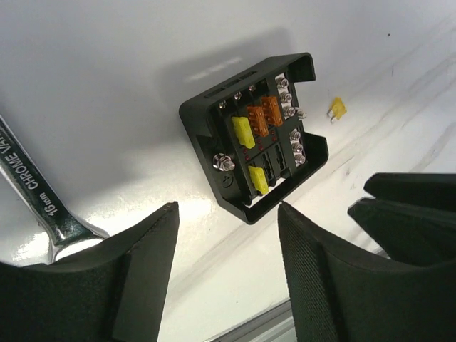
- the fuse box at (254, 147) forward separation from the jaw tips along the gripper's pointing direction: 4.3 centimeters.
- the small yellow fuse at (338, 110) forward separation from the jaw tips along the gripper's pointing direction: 12.7 centimeters.
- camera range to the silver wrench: 14.6 centimeters.
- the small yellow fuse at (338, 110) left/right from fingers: Right by 10.9 centimeters.
